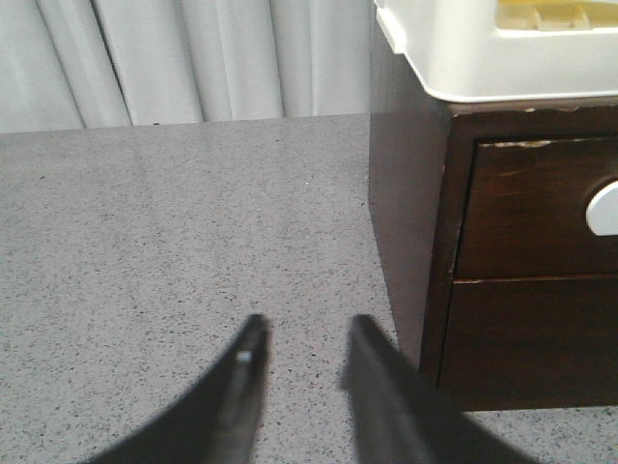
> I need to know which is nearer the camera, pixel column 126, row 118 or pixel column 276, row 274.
pixel column 276, row 274
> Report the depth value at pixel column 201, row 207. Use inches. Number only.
21.0
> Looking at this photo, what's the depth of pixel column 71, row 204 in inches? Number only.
21.8
